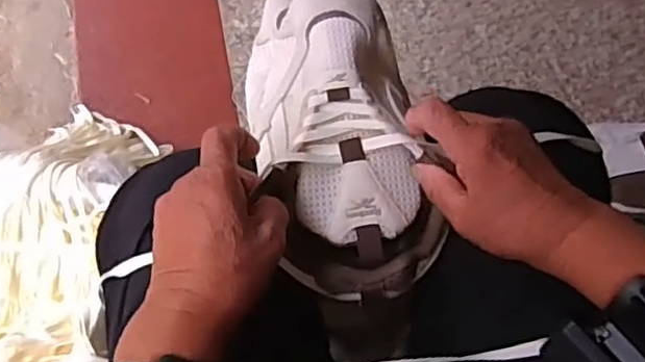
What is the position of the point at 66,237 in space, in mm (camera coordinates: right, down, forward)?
(-278, 59, 746)

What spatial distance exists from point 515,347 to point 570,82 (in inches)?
24.98

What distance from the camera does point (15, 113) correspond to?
3.154 feet

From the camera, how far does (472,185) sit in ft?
1.329

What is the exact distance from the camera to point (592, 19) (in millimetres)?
989

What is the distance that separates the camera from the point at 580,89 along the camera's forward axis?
0.961 metres

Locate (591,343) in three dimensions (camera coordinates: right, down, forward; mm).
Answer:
(151, 90, 398)

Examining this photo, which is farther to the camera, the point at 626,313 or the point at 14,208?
the point at 14,208

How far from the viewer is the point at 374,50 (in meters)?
0.479

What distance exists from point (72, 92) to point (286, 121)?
22.97 inches

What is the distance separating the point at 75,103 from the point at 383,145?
0.631 m

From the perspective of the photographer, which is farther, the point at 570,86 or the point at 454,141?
the point at 570,86

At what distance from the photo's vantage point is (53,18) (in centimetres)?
99.6

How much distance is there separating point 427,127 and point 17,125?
2.398 feet

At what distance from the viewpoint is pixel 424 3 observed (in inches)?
39.40

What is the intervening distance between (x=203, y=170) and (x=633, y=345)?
25.6cm

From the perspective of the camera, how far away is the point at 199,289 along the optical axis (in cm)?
37.8

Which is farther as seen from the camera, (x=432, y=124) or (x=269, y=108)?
(x=269, y=108)

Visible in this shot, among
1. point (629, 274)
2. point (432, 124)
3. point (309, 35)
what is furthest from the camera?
point (309, 35)

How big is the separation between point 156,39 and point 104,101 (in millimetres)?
122

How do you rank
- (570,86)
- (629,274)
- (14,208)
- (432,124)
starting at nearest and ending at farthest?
(629,274) < (432,124) < (14,208) < (570,86)

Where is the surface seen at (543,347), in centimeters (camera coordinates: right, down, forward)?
(13.0, 9.7, 41.8)

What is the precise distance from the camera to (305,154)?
45.4 centimetres
